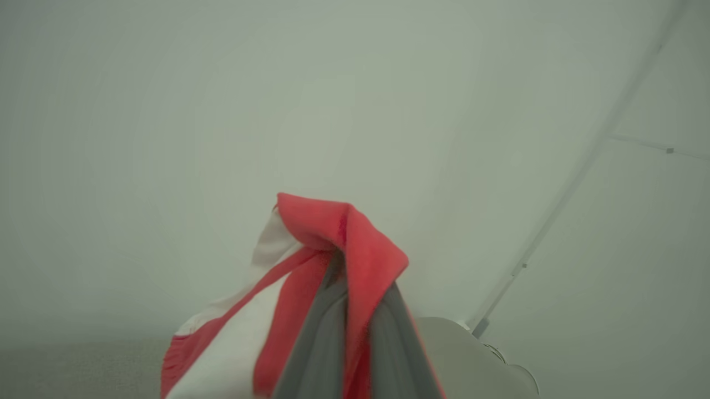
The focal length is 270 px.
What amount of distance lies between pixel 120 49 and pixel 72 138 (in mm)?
128

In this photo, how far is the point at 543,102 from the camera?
0.562 meters

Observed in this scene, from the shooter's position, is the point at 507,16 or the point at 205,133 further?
the point at 507,16

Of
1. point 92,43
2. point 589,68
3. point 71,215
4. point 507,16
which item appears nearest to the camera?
point 92,43

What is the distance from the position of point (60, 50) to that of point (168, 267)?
1.025ft

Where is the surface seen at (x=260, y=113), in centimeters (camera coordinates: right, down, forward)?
(-12.5, -11.8, 37.5)

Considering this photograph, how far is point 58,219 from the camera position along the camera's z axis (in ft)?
1.157

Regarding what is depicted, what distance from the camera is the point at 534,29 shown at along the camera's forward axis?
47.9 centimetres

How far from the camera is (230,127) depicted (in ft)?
1.212

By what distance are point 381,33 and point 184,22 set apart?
0.251 meters

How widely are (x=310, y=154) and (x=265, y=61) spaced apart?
0.471 ft

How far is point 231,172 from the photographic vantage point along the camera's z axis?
1.310 feet

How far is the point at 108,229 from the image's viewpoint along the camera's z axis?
375 millimetres

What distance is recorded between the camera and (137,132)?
34.1 centimetres

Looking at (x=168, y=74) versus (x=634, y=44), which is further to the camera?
(x=634, y=44)

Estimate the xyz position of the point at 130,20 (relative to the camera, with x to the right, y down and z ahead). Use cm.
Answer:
(-25.0, -20.3, 29.5)

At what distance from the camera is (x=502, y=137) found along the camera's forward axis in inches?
22.30

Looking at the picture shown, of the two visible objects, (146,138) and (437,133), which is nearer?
(146,138)

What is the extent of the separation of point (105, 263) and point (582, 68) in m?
0.948

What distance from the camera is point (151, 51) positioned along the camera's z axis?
1.025 ft

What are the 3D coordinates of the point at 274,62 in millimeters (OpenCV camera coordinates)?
(-100, -177, 351)

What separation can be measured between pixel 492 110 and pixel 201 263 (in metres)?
0.598

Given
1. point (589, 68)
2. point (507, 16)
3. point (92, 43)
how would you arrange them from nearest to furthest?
point (92, 43), point (507, 16), point (589, 68)
